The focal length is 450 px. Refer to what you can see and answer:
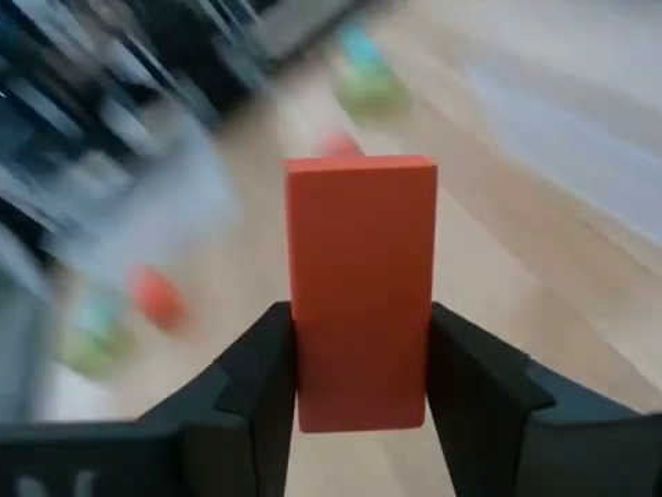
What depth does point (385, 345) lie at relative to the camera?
0.300 feet

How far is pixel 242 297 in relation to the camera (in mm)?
416

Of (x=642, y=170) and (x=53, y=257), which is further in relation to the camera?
(x=53, y=257)

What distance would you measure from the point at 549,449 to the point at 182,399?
4.8 centimetres

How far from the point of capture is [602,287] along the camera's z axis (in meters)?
0.260

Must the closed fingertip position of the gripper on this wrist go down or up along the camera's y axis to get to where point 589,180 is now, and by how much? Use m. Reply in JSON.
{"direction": "up", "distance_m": 0.064}

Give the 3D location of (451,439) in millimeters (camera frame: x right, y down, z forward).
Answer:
(22, 36, 84)

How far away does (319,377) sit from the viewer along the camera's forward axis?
93 mm

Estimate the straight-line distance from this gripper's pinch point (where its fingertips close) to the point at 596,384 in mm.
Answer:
186

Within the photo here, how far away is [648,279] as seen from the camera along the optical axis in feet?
0.821

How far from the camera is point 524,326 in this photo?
0.270 metres

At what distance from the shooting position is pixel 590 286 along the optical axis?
264mm

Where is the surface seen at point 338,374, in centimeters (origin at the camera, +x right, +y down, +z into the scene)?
(0.1, 2.6, 9.3)

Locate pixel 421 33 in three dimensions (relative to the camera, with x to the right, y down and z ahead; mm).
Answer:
(107, -256, 531)

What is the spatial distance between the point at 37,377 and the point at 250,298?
306mm

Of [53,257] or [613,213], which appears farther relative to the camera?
[53,257]

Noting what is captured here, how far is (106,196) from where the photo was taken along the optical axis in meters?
0.568

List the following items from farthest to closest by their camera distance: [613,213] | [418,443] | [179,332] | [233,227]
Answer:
[233,227]
[179,332]
[613,213]
[418,443]

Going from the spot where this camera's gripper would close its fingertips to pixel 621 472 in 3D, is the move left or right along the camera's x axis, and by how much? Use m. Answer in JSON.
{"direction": "right", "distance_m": 0.021}

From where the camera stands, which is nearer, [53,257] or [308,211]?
[308,211]

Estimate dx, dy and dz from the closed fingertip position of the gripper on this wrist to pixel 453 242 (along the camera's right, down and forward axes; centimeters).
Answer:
(8.3, -2.3, 22.5)

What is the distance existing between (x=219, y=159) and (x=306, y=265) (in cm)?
54.7

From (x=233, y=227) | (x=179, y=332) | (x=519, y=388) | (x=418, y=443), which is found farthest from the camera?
(x=233, y=227)

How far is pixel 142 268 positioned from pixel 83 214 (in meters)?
0.117

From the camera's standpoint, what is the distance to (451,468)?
0.085 metres

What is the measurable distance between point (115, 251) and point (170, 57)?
276 millimetres
